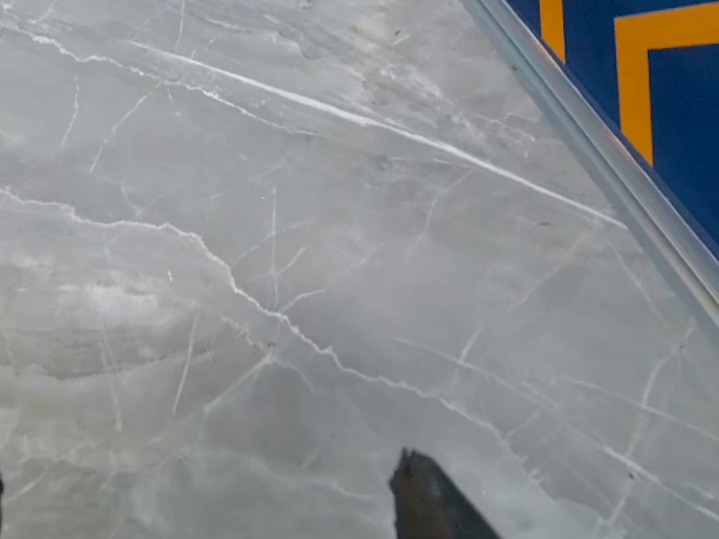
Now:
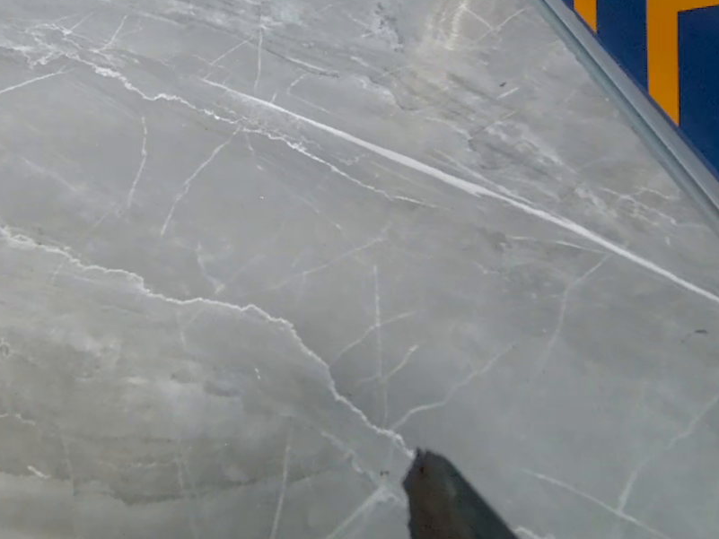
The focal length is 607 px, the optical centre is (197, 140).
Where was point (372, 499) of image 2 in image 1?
[261, 363]
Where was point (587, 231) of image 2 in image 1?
[458, 150]
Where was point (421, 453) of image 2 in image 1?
[303, 328]
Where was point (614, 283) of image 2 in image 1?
[476, 190]
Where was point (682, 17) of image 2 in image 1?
out of view
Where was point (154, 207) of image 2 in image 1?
[84, 150]
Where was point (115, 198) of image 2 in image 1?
[50, 145]
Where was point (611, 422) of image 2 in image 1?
[462, 296]
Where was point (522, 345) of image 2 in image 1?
[394, 242]
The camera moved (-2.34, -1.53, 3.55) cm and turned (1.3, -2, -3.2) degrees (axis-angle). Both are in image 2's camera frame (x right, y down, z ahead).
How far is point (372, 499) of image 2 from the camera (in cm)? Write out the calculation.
Same point in image 1: (261, 363)
Lens distortion: small, but non-square pixels can throw off triangulation
Estimated depth ≈ 16.5 cm
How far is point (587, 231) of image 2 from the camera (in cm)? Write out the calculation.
Same point in image 1: (458, 150)
Lens distortion: small
Without the rotation = (458, 150) rotated by (-1.3, 2, 3.2) degrees = (482, 179)
Parallax in x = 482 − 587 = -105 px
Pixels from centre = 482 − 197 = 285 px
Depth = (focal length × move right − pixels from centre × move ahead) ÷ parallax = (607 × (-2.34) − 285 × 3.55) ÷ (-105) = (-1420.38 − 1011.75) ÷ (-105) = -2432.13 ÷ (-105) = 23.2 cm
